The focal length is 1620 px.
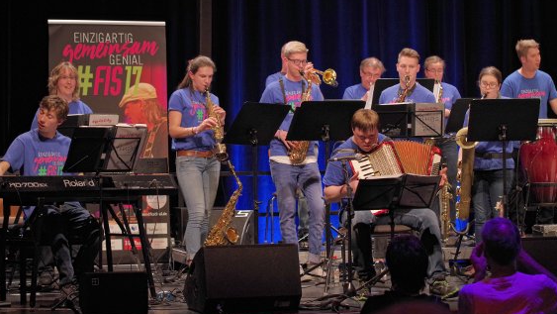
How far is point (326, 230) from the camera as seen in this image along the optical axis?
13.8m

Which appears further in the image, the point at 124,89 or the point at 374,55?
the point at 374,55

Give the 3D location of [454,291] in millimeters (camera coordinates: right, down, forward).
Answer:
(1342, 1025, 12314)

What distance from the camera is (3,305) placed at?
12.2 m

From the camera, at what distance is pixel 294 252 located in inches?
436

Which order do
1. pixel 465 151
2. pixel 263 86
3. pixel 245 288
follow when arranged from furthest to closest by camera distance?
pixel 263 86 → pixel 465 151 → pixel 245 288

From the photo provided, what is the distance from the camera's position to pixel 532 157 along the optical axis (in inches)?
633

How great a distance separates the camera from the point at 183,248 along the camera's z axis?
17033 millimetres

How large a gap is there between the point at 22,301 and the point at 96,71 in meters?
6.47

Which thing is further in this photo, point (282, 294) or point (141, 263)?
point (141, 263)

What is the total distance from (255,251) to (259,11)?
10942mm

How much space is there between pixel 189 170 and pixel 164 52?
4590mm

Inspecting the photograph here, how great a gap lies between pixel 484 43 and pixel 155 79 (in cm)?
578

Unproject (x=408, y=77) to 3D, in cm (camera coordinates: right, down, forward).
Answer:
(128, -78, 1598)

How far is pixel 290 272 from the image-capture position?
11014 mm

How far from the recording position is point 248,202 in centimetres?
2166

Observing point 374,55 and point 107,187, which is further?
point 374,55

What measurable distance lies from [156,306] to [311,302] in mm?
1147

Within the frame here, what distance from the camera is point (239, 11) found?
2126 centimetres

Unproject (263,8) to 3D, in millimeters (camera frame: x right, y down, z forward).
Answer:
(-198, -1981, 21581)

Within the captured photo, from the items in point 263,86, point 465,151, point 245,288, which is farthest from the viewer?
point 263,86

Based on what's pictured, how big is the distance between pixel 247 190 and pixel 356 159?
362 inches

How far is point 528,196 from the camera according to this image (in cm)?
1634
